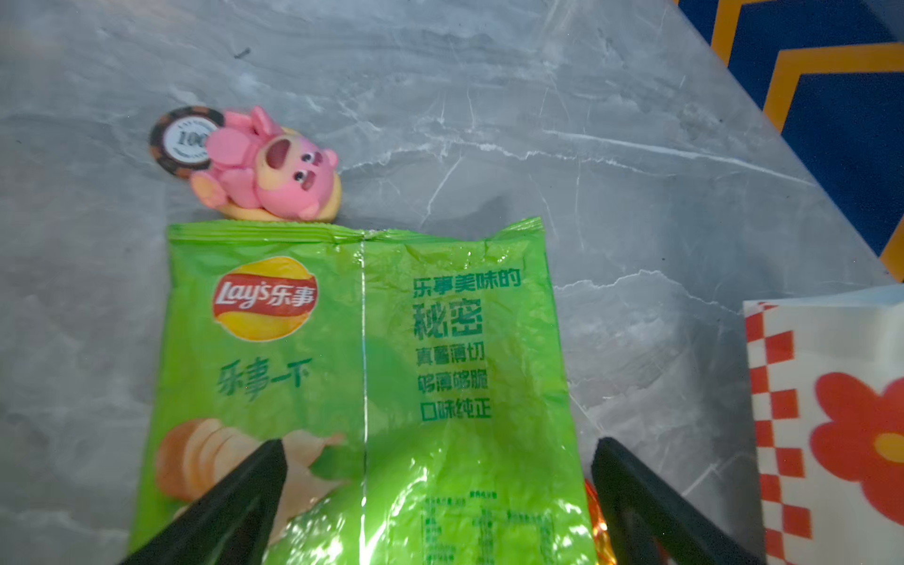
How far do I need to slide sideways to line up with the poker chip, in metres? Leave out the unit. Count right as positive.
-0.135
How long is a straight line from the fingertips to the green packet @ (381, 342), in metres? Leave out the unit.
0.063
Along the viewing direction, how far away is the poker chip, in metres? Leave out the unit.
0.167
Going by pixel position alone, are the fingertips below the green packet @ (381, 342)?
yes
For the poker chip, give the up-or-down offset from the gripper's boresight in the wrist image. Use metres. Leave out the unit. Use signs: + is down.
-0.077
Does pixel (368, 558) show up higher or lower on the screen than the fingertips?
lower
